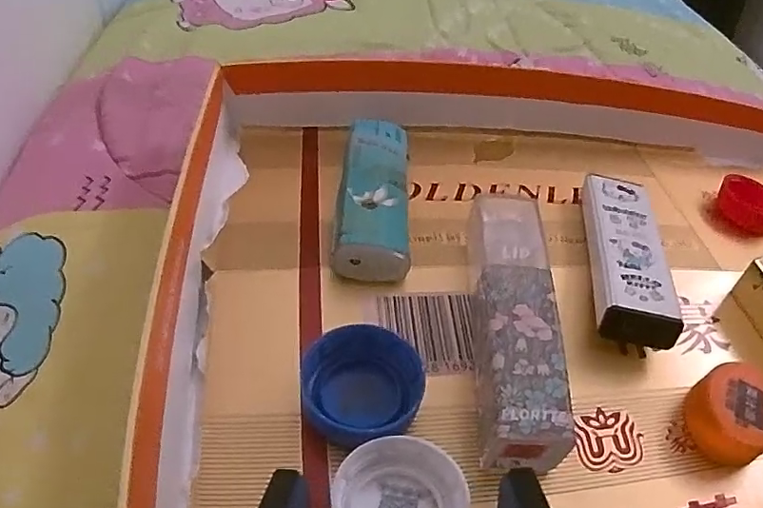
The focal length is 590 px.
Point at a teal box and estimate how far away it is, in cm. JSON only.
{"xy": [372, 212], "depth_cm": 17.6}
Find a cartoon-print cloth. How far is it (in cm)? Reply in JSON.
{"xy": [15, 279], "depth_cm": 16.9}
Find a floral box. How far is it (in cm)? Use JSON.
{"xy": [519, 355], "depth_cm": 14.1}
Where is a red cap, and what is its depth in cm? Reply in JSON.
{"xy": [748, 205], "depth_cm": 22.1}
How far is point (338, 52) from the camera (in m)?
0.28
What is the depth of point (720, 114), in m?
0.24
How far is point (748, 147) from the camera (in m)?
0.25
